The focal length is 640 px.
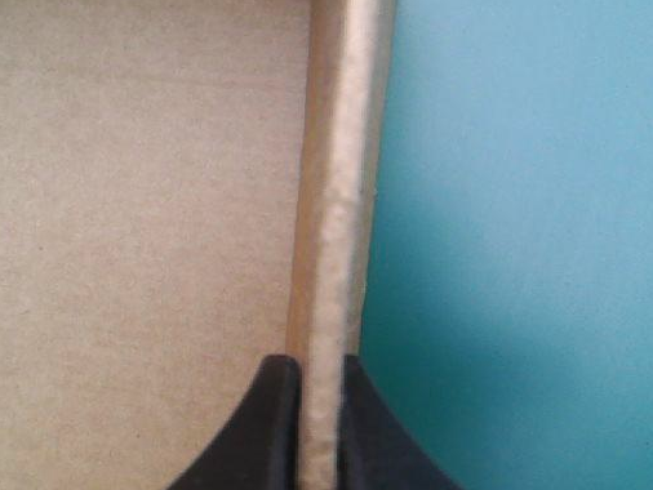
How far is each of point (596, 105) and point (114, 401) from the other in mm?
161

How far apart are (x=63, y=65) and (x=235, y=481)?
0.148m

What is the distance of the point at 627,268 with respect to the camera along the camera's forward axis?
0.177 meters

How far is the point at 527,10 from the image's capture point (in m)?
0.177

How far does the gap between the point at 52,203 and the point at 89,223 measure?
0.042ft

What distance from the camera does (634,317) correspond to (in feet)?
0.584

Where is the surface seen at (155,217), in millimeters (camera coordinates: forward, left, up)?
(184, 50, 8)

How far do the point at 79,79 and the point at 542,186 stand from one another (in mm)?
135

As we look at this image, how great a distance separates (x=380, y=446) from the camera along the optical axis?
87mm

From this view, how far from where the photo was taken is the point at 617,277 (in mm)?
178

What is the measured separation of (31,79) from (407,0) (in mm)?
111

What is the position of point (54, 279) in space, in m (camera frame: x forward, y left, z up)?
(0.189, 0.081, -0.010)

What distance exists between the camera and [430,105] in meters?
0.179

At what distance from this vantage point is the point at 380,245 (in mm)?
184

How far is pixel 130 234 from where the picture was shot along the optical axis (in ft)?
0.607

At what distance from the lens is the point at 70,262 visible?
7.39 inches

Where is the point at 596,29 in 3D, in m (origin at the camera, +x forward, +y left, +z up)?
(0.176, -0.073, 0.059)

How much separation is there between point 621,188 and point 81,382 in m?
0.163
